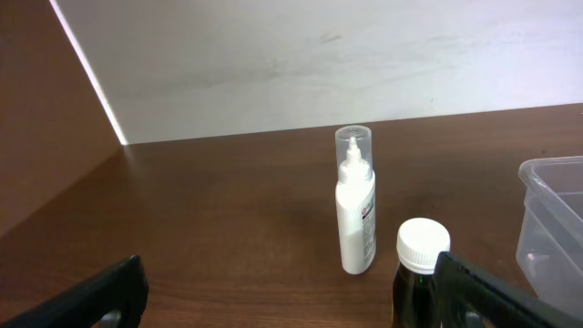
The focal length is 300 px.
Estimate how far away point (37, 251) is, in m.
0.419
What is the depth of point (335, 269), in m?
0.305
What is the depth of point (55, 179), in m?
0.571
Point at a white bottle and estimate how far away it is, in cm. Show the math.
Location: (355, 186)
Opposite edges: (336, 205), (374, 205)
Span in the image = 374 - 336 = 38 px
Physical span ~ 3.3 cm
Depth = focal length * physical span / span in the image = 300 * 3.3 / 38 = 26.1 cm
